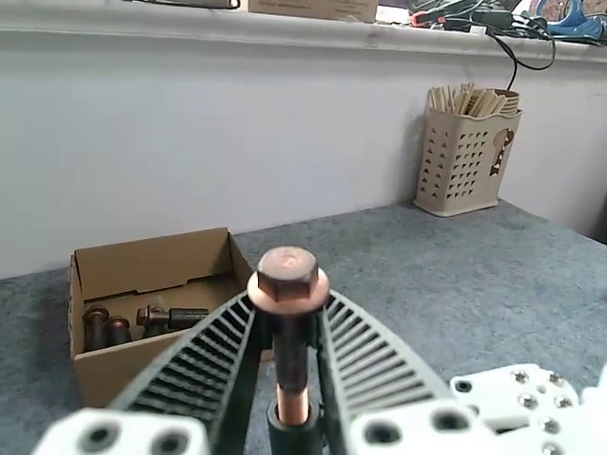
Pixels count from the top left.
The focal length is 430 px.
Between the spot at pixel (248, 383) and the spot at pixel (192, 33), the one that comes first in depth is the spot at pixel (248, 383).
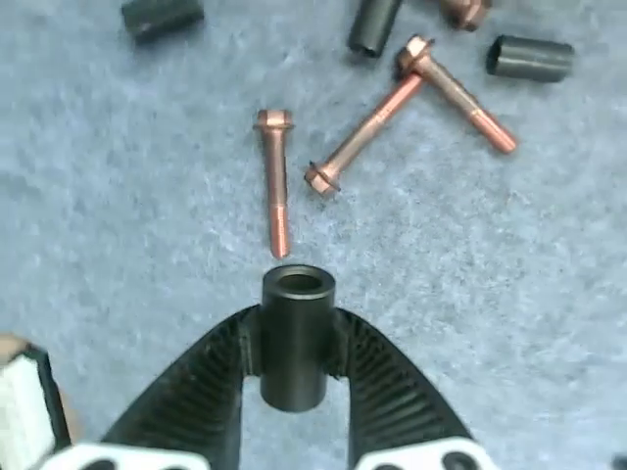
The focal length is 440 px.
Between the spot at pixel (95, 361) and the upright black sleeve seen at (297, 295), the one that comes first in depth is the upright black sleeve seen at (297, 295).
